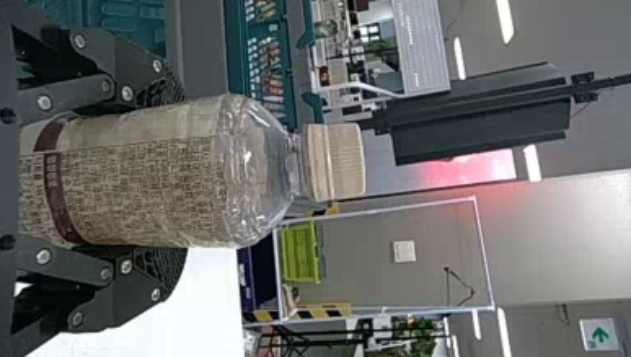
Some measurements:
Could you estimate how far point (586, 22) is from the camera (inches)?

Maybe 104 in.

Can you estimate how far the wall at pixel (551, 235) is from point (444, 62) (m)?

Around 1.21 m.

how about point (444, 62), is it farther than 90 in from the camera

no

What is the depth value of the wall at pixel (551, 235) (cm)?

I'd say 197 cm.

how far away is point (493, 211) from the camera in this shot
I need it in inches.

The camera is 80 in from point (493, 211).

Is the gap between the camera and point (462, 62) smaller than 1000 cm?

yes

